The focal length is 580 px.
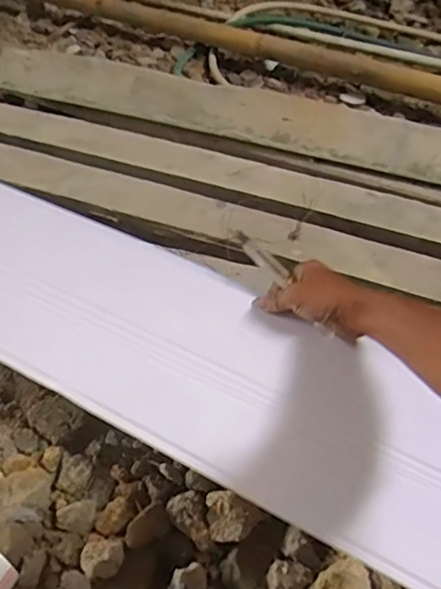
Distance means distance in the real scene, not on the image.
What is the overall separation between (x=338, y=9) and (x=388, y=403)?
1.536 metres

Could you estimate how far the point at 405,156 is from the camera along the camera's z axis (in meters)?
1.036

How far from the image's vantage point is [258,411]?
629 millimetres

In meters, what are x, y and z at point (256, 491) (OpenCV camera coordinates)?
(0.036, 0.196, 0.596)

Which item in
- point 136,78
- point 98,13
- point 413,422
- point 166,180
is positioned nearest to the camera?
point 413,422

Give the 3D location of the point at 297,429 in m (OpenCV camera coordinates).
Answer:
(0.080, 0.140, 0.617)

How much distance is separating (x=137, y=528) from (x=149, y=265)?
0.309 m

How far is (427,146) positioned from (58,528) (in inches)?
33.31

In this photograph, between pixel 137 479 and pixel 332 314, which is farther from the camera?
pixel 137 479

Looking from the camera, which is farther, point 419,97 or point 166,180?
point 419,97

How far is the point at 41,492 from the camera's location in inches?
28.11

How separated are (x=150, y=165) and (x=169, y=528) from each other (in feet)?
2.050

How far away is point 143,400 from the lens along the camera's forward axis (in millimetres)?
651

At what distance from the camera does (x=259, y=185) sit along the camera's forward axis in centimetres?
98.9

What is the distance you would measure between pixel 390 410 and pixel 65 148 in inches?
30.66

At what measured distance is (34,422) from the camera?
0.768 meters

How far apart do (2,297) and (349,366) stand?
1.438 feet

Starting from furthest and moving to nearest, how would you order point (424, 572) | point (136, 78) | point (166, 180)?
point (136, 78) → point (166, 180) → point (424, 572)

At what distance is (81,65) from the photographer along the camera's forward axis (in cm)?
117.2

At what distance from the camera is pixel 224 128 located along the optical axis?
3.654 ft

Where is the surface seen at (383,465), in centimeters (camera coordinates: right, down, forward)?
(16.4, 17.1, 59.4)

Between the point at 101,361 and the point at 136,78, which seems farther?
the point at 136,78

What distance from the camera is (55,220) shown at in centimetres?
77.6
